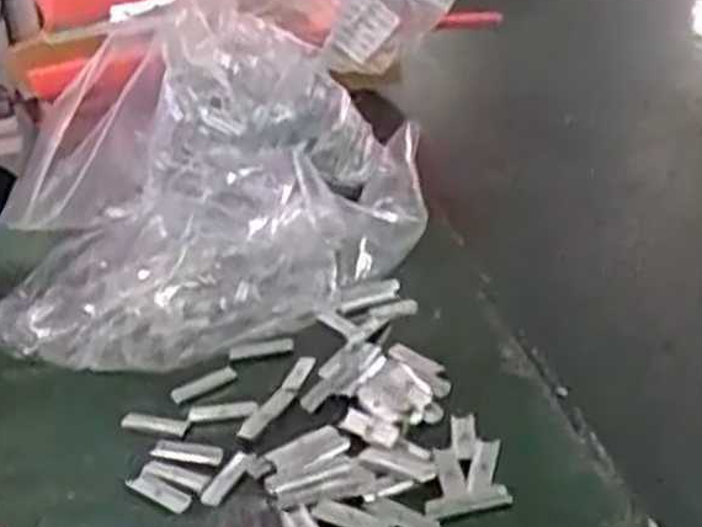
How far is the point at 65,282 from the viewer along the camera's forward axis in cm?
51.6

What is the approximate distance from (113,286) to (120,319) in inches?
0.94

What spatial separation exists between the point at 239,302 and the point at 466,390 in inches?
5.17

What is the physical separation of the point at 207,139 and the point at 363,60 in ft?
0.364

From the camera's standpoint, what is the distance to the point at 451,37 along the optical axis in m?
0.696

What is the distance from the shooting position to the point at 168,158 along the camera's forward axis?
0.563 metres

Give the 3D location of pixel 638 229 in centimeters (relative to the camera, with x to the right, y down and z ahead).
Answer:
(31.3, -3.7, 107.1)

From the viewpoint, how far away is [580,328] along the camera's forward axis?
134.6cm

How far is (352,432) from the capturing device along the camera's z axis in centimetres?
39.5

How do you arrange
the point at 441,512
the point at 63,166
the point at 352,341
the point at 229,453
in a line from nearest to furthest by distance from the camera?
the point at 441,512 < the point at 229,453 < the point at 352,341 < the point at 63,166

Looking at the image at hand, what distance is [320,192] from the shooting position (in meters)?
0.482

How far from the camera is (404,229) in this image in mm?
490

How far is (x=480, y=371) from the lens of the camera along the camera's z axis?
430 millimetres

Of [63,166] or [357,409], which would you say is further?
[63,166]

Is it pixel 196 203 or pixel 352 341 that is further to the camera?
pixel 196 203

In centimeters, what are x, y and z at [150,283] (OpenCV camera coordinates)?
(-9.4, 1.0, 46.3)

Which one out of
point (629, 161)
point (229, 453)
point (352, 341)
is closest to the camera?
point (229, 453)

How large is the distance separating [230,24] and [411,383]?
0.228m

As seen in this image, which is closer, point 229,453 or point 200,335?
point 229,453

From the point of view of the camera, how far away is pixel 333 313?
18.66 inches

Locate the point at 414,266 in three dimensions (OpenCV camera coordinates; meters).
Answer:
(0.034, 0.002, 0.523)

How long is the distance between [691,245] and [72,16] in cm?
67.9

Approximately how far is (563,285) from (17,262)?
2.824 ft
